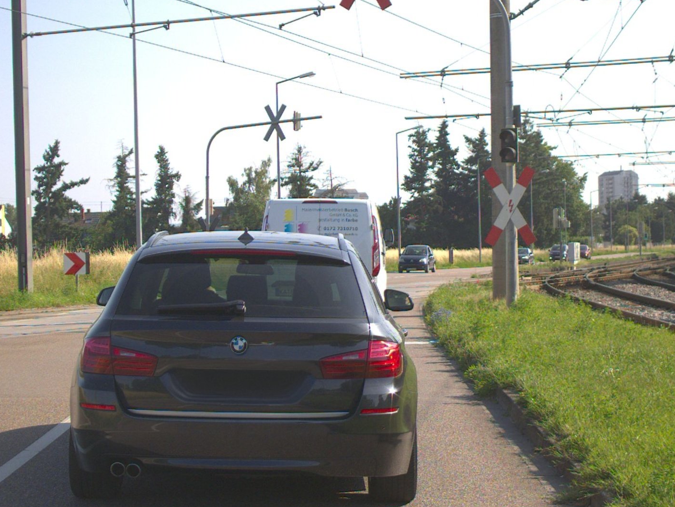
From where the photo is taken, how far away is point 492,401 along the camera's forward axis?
14.3m

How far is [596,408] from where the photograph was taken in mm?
11435

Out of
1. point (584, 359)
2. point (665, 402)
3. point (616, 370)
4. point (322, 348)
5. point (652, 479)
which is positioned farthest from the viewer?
point (584, 359)

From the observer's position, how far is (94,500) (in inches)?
333

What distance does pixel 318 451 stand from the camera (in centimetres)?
789

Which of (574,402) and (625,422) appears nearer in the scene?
(625,422)

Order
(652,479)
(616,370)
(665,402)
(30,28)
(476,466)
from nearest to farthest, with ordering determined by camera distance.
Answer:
(652,479) < (476,466) < (665,402) < (616,370) < (30,28)

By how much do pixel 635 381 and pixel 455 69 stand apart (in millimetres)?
45764

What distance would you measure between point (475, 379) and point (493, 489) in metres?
6.57

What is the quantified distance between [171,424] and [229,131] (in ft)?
159

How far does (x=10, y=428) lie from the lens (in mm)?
12037

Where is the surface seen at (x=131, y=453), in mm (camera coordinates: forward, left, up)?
(7875, 990, -958)

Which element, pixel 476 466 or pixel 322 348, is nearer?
pixel 322 348

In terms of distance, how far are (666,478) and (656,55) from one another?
161ft

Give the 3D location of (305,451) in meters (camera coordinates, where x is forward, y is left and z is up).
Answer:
(7.80, 0.15, -0.93)

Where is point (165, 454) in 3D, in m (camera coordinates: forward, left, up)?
(7.79, 0.82, -0.95)

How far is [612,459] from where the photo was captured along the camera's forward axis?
9.48 meters

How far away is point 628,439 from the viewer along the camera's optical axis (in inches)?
396

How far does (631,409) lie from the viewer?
11.3 m

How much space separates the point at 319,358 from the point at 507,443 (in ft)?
12.8

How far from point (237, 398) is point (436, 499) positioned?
73.7 inches

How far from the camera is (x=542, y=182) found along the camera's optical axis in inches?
1019

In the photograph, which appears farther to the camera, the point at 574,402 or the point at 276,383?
the point at 574,402
